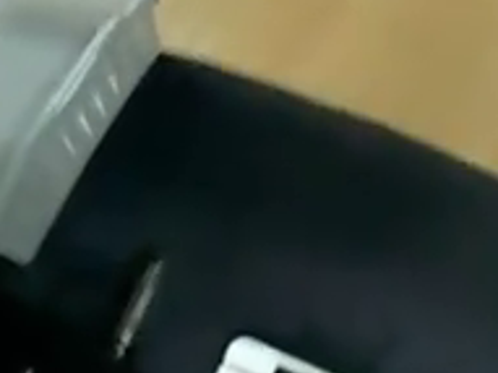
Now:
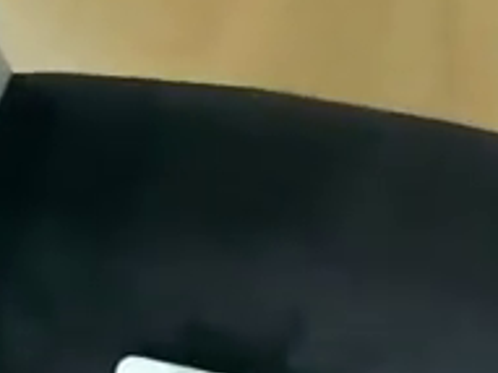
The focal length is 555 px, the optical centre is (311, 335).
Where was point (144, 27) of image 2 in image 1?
[246, 23]
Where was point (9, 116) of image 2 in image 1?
[154, 89]
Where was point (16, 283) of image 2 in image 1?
[141, 246]
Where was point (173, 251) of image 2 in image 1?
[297, 254]
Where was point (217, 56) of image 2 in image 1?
[311, 68]
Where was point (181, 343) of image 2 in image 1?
[291, 334]
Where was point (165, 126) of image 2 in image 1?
[306, 141]
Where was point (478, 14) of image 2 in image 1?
out of view
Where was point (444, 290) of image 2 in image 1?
out of view
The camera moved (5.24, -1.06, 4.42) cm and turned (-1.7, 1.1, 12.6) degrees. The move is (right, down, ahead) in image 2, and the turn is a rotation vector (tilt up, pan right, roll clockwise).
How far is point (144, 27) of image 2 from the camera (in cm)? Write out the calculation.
In image 1: (246, 23)
Lens distortion: too large to triangulate
Depth ≈ 124.8 cm
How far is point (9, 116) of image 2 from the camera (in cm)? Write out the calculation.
In image 1: (154, 89)
Lens distortion: too large to triangulate
Depth ≈ 34.5 cm
